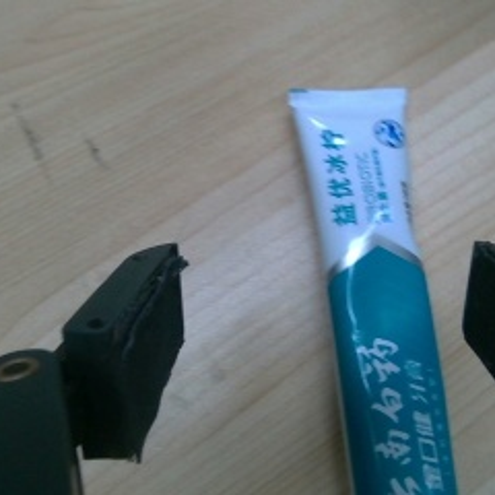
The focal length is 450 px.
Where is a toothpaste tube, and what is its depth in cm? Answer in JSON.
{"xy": [351, 120], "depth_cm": 16.8}
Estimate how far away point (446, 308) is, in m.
0.164
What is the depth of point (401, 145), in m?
0.166
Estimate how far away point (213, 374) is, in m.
0.161
